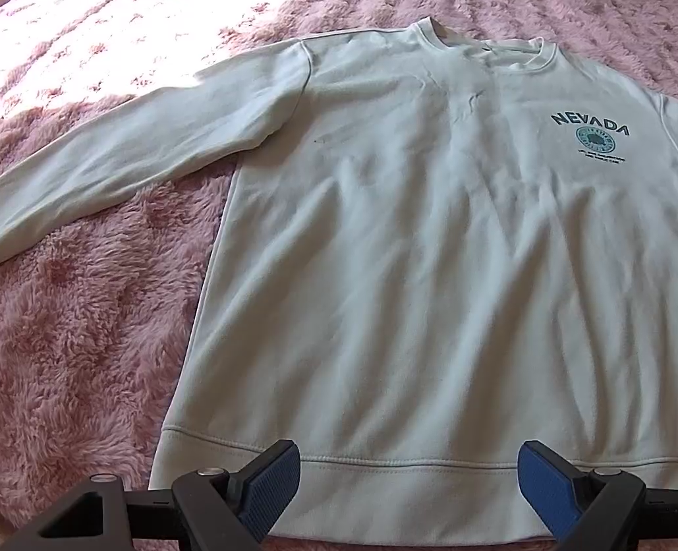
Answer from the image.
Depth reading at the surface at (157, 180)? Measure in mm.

It's roughly 411 mm from the lens.

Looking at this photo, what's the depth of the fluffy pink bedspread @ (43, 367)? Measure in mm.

Close to 296 mm.

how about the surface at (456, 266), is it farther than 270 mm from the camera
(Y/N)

Y

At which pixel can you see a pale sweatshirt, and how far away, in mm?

(439, 260), 360 mm

